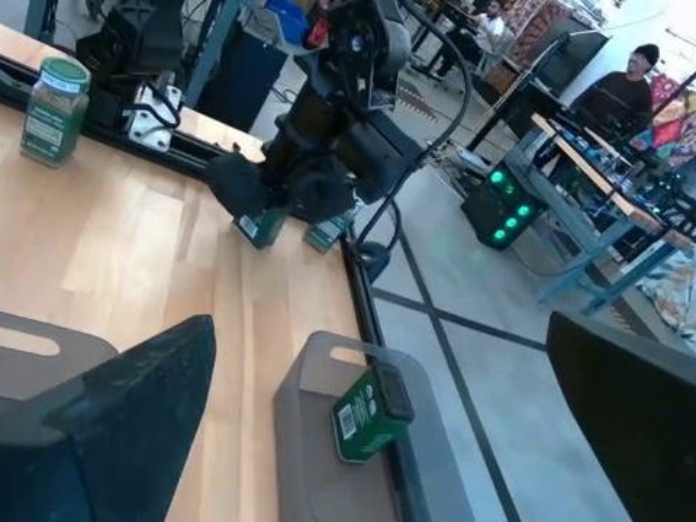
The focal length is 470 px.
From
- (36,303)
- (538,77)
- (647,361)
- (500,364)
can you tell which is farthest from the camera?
(538,77)

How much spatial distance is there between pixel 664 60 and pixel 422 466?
4757 millimetres

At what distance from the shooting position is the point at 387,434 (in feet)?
1.381

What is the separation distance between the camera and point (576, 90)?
3655 millimetres

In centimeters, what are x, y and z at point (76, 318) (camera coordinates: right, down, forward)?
(-23.5, 5.0, 39.7)

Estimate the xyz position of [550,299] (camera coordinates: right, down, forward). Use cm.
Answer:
(137.6, 26.1, 326.1)

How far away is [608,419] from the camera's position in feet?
0.290

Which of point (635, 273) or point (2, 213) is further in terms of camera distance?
point (635, 273)

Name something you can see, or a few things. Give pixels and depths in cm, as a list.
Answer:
- green tin [370,413]: 42.4 cm

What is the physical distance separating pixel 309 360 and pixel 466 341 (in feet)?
6.627

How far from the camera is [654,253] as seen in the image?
3282 millimetres

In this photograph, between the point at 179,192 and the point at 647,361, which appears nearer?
the point at 647,361

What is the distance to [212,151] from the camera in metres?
0.673

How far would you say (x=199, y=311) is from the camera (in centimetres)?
47.9

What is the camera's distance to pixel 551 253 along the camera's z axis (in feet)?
12.244

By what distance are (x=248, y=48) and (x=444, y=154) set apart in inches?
91.95

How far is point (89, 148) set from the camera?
1.828ft

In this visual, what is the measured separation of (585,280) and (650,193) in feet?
2.440
